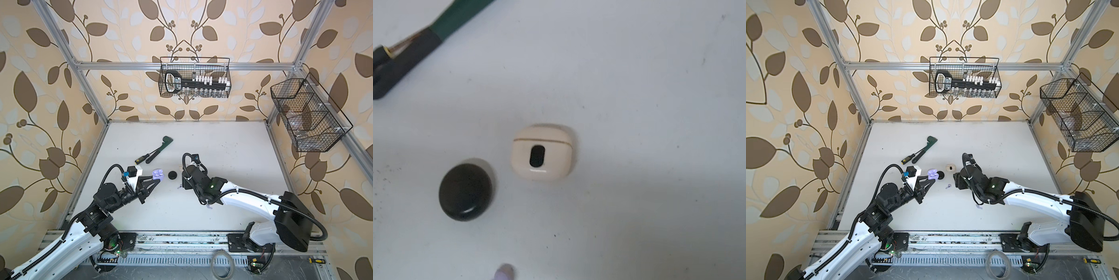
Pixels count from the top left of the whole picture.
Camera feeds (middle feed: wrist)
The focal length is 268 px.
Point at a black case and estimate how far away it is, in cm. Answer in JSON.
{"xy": [466, 190], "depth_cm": 23.6}
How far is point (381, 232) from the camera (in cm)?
26.1
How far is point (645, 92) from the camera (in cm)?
24.9
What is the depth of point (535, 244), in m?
0.226
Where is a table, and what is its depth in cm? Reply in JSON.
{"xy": [711, 97], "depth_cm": 23.4}
